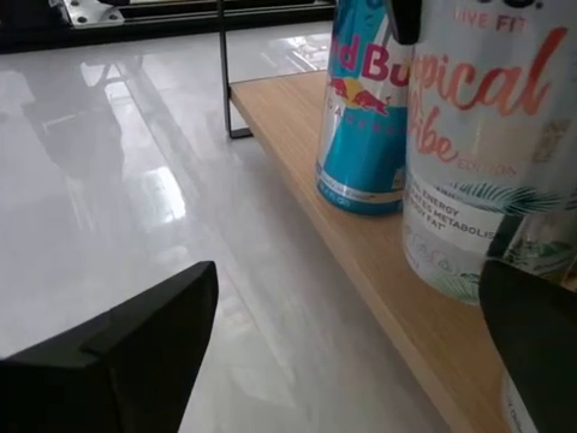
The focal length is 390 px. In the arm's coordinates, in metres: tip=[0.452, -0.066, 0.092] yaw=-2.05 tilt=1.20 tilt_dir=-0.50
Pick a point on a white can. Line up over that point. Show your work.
White can: at (497, 143)
Spot straight below the gripper: (327, 412)
Offset right in the picture ~ 0.029 m
Offset up in the picture ~ 0.006 m
Picture right, in the arm's axes = (cos(yaw), sin(yaw)) = (cos(-2.05), sin(-2.05)) = (-0.461, -0.887)
Picture up, in the arm's axes = (-sin(yaw), cos(yaw)) = (0.887, -0.461)
Move = offset right * picture right + offset up * picture up = 0.029 * (-0.461, -0.887) + 0.006 * (0.887, -0.461) = (-0.008, -0.028) m
New position = tip + move = (0.452, -0.066) + (-0.008, -0.028) = (0.444, -0.094) m
Distance to move = sqrt((-0.008)**2 + (-0.028)**2) = 0.029 m
Lined up before moving (within 0.02 m)? 0.029 >= 0.02, so no
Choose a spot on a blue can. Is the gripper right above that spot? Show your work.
Blue can: at (367, 102)
Spot straight below the gripper: (327, 412)
Offset right in the picture ~ 0.010 m
Offset up in the picture ~ 0.075 m
Picture right, in the arm's axes = (cos(yaw), sin(yaw)) = (cos(-2.05), sin(-2.05)) = (-0.461, -0.887)
Picture up, in the arm's axes = (-sin(yaw), cos(yaw)) = (0.887, -0.461)
Move = offset right * picture right + offset up * picture up = 0.010 * (-0.461, -0.887) + 0.075 * (0.887, -0.461) = (0.062, -0.043) m
New position = tip + move = (0.452, -0.066) + (0.062, -0.043) = (0.514, -0.109) m
Distance to move = sqrt(0.062**2 + (-0.043)**2) = 0.075 m
Lined up (within 0.02 m)? 0.075 >= 0.02, so no
